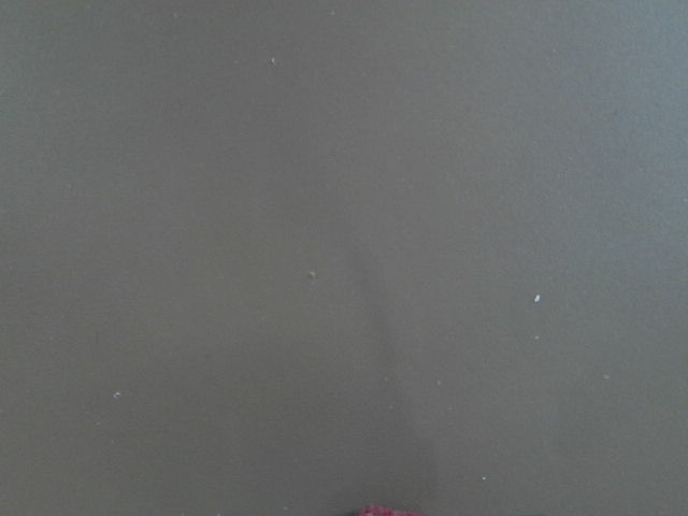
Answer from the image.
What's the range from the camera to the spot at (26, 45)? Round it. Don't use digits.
seven inches
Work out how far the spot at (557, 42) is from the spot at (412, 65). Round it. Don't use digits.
two inches
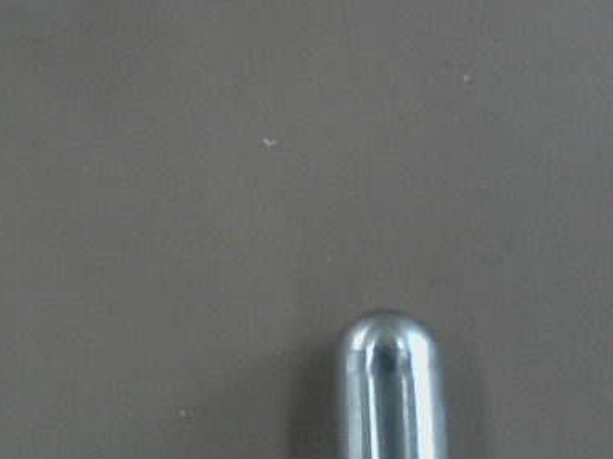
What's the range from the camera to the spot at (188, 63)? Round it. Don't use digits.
seven inches
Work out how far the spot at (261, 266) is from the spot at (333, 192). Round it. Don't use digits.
one inch
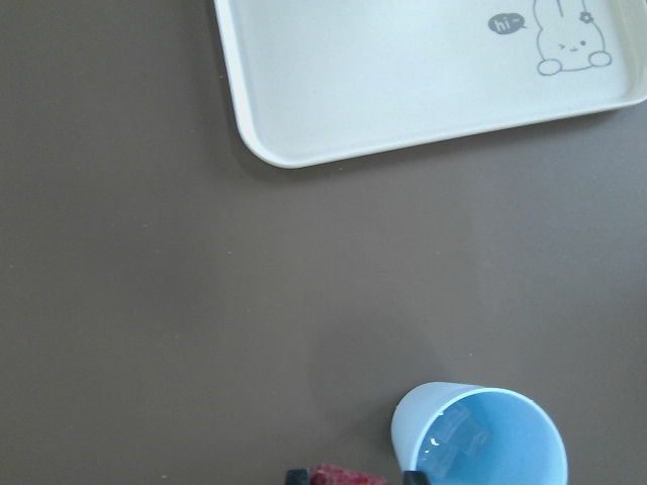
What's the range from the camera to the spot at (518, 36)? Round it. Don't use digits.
thirteen inches
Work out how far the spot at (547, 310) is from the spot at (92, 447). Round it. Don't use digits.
twelve inches
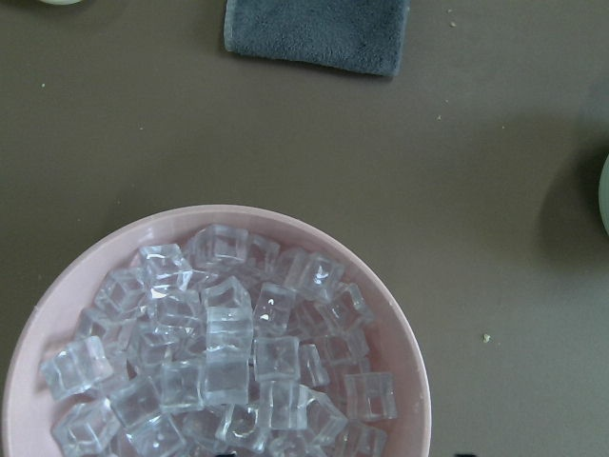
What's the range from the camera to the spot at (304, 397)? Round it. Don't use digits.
ten inches
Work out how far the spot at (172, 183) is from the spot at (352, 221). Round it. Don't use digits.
five inches
